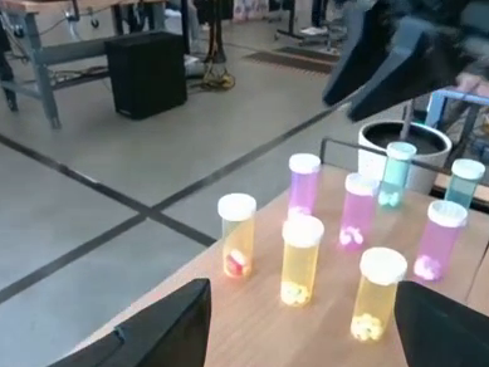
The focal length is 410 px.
Horizontal centring requires the pink bottle at (x=445, y=224) to move toward the left.
To bring the yellow bottle at (x=385, y=264) to the horizontal middle of the image, push it to the left.
